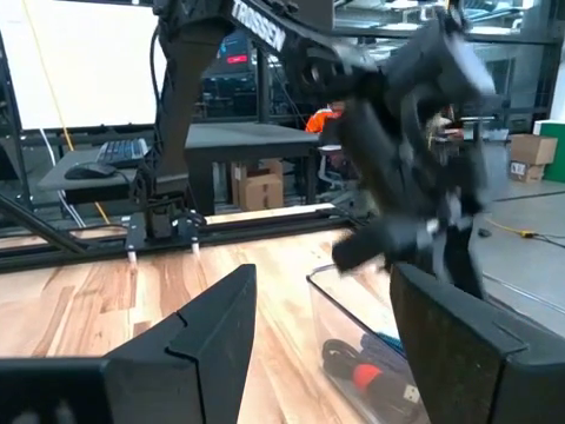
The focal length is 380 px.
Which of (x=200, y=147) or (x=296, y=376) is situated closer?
(x=296, y=376)

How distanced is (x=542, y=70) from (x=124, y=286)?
18.374 ft

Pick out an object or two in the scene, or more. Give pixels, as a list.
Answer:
- red band (361, 376)

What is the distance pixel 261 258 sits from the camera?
26.41 inches

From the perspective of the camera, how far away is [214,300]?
78 mm

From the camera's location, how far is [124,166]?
103.7 cm

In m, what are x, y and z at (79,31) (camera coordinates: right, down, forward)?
(-1.415, -1.260, 2.664)

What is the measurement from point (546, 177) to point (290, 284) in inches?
196.07

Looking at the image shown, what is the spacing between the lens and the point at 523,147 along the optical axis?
437.4 centimetres

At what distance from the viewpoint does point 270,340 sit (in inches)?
17.58

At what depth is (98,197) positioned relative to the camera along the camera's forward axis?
96.5cm

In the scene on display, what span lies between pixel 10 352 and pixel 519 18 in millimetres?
5552

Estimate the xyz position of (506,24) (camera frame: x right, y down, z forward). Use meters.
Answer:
(2.622, -2.196, 4.327)

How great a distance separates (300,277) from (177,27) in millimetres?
394

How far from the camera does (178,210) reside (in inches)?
28.23

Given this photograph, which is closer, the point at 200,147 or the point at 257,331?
the point at 257,331

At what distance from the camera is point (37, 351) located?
43.6 cm

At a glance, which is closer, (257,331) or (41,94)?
(257,331)
